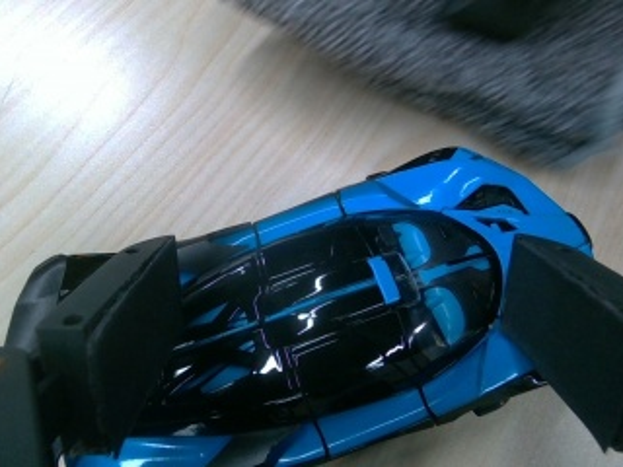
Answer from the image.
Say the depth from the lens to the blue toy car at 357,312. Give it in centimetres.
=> 9.3 cm
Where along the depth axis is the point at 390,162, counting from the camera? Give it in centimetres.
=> 14.9 cm
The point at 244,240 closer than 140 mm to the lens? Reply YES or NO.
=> YES
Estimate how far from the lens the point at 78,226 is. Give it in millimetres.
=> 145 mm
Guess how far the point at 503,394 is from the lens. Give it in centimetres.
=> 9.6 cm
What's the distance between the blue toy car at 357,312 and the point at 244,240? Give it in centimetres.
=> 3.6 cm
